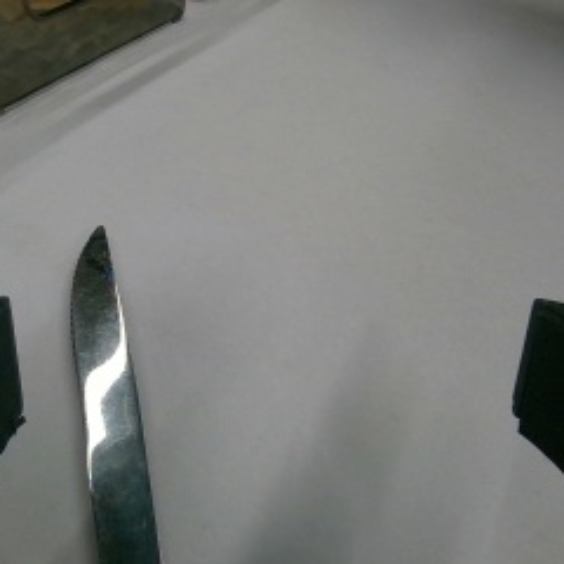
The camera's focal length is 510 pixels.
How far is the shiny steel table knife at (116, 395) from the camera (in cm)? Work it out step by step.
Physical size ~ 1.4 cm
Edges: (83, 400), (137, 393)
Apparent size = sqrt((137 - 83)**2 + (400 - 393)**2) = 54 px
Distance = focal length * physical size / apparent size = 510 * 1.4 / 54 = 13.2 cm
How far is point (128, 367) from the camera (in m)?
0.142
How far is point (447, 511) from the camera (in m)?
0.131
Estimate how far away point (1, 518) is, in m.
0.117
